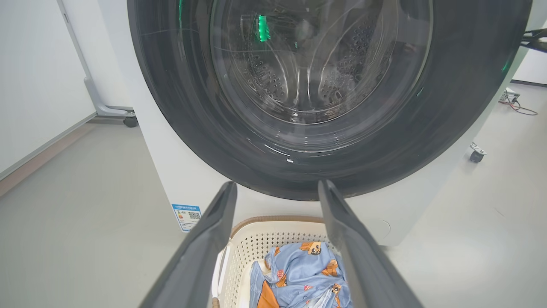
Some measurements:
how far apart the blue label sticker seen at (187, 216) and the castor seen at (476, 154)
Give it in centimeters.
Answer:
It's about 108.5cm.
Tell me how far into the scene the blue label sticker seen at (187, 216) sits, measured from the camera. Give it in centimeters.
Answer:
The blue label sticker seen at (187, 216) sits about 43.8cm away.
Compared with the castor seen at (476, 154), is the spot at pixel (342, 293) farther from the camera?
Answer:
nope
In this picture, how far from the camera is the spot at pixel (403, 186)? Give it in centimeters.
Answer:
Close to 37.0cm.
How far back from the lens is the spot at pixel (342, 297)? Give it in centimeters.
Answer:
The spot at pixel (342, 297) sits about 35.2cm away.
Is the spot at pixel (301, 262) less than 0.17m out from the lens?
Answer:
nope
